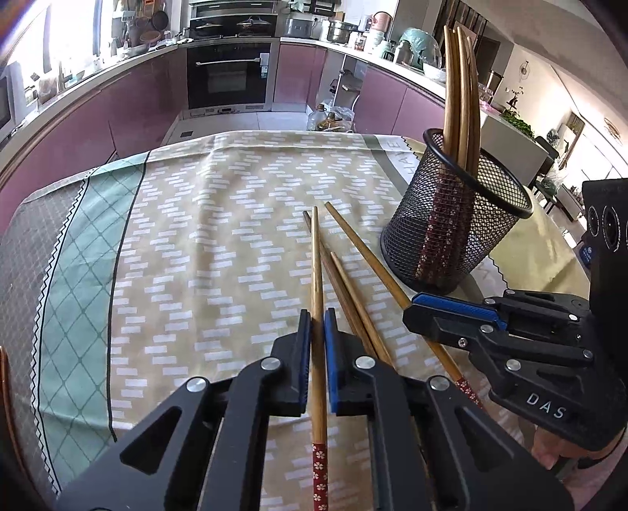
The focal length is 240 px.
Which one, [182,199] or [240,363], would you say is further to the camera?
[182,199]

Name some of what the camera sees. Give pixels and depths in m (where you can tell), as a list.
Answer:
- wooden chopstick (316, 267): 0.152 m
- black mesh cup (455, 220)
- floor (278, 120): 1.915 m
- oven (227, 75): 1.606 m

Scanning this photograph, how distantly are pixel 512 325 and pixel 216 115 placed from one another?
247.0cm

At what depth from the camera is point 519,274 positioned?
207 millimetres

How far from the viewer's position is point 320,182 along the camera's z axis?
0.749 feet

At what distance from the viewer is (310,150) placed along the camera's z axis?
10.37 inches

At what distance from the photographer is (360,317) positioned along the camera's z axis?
0.15 meters

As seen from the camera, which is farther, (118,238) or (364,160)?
(364,160)

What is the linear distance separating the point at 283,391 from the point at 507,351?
92 mm

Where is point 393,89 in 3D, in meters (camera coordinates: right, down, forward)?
(0.348, -0.741, 0.860)

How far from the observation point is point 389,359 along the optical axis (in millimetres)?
130

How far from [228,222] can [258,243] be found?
3.3 centimetres

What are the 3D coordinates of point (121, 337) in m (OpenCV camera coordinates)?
(-0.124, 0.053, 0.109)

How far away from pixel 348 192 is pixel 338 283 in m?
0.10

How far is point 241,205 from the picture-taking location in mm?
193

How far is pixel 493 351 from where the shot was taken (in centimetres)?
7.7

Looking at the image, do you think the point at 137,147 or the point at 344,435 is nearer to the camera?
the point at 344,435

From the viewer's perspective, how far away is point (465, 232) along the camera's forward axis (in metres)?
0.12
